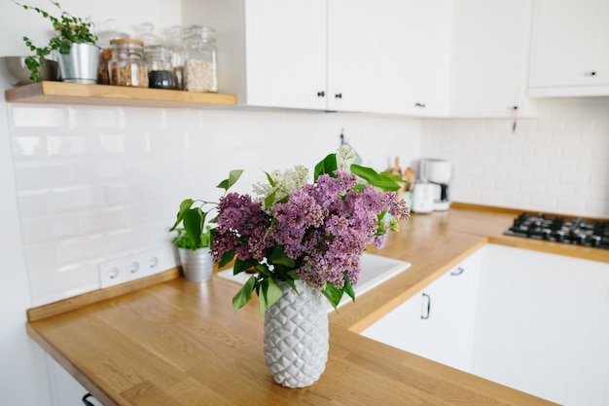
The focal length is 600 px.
the jar with lid at pixel [200, 59] how wide
Use m. Format: JSON
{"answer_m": 0.10}
the coffee maker how wide
Use m. Format: JSON
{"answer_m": 0.16}
the metal pot at pixel [80, 63] how wide
Use m. Format: JSON
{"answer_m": 0.13}
the white textured vase how wide
Use m. Format: JSON
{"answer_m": 0.15}
